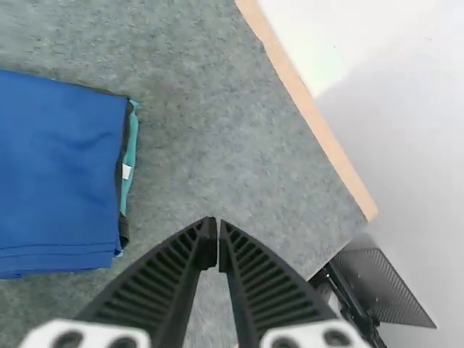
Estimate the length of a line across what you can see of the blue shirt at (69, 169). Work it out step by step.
Physical span ~ 15.9 cm
Opposite edges: (69, 83), (69, 271)
Span in pixels = 271 - 83 = 188 px
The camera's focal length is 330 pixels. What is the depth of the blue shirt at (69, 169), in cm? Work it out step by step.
Depth = focal length * physical span / span in pixels = 330 * 15.9 / 188 = 27.9 cm
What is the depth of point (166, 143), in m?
0.369
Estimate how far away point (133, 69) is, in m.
0.374
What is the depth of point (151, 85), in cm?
37.9
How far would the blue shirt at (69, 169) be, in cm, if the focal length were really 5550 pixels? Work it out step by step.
Depth = focal length * physical span / span in pixels = 5550 * 15.9 / 188 = 469.4 cm
